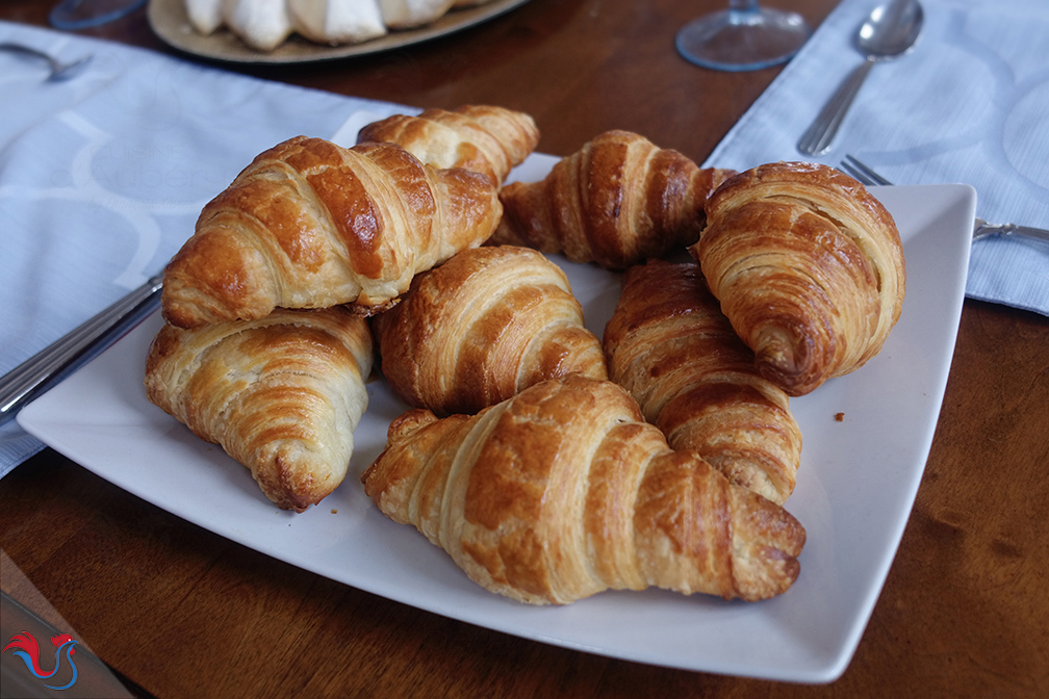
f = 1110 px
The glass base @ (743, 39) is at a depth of 627 millimeters.
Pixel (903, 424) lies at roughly 360 millimeters from the camera.
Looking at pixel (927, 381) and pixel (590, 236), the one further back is pixel (590, 236).
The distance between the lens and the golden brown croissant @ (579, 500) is 320 millimeters.
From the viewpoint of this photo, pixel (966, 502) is 358 millimeters away.
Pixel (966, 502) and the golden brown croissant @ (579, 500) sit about 132 millimeters from each other.
